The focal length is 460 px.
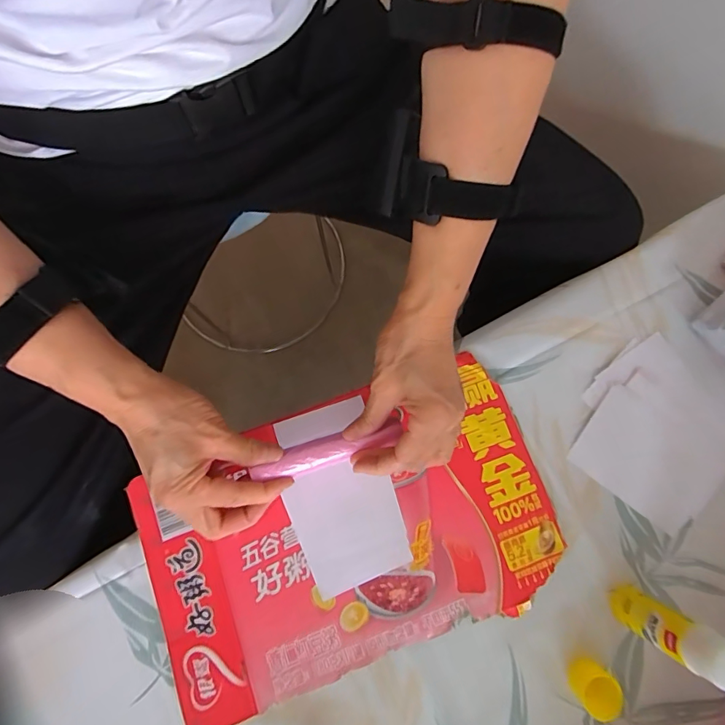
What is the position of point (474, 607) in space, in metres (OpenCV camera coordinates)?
(0.089, 0.192, 0.361)

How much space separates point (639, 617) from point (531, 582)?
0.076 meters

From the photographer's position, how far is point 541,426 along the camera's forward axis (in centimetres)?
39.4

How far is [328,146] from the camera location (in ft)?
1.284

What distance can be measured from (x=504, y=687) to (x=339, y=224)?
29.86 inches

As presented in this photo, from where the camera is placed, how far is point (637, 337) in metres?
0.406

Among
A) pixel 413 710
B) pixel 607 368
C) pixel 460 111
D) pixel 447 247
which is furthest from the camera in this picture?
pixel 607 368

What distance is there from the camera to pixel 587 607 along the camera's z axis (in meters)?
0.368

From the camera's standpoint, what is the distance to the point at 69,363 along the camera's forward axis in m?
0.271

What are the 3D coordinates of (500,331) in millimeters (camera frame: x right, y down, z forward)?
(125, -29, 409)

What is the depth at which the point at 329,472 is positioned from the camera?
0.388m

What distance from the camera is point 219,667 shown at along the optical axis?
0.354 metres

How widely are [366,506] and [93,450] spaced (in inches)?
8.73

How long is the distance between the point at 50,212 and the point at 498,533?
1.418 ft

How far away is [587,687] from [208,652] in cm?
28.6

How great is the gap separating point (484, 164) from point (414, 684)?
0.375 meters

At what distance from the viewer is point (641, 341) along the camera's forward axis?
407 millimetres

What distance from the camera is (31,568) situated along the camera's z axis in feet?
1.157

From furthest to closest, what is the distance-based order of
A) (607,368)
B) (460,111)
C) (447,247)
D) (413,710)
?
(607,368), (413,710), (447,247), (460,111)

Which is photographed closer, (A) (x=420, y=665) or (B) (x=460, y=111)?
(B) (x=460, y=111)

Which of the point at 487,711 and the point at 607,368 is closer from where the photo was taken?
the point at 487,711

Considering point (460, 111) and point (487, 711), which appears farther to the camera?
point (487, 711)

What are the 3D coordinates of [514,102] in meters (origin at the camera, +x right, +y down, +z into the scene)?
(0.082, -0.139, 0.238)
